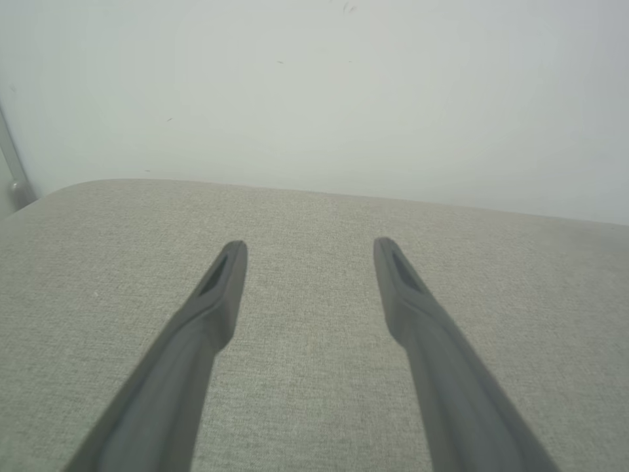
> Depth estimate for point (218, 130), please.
0.630 meters
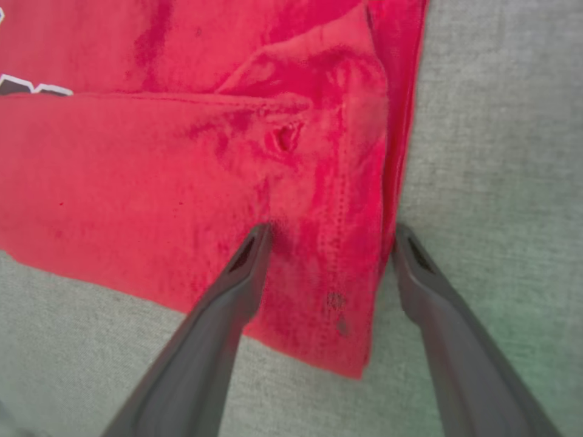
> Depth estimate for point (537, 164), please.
0.075 meters
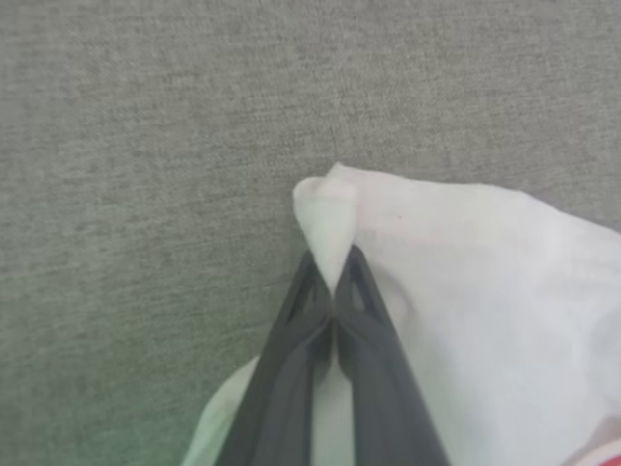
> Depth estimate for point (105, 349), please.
0.116 meters
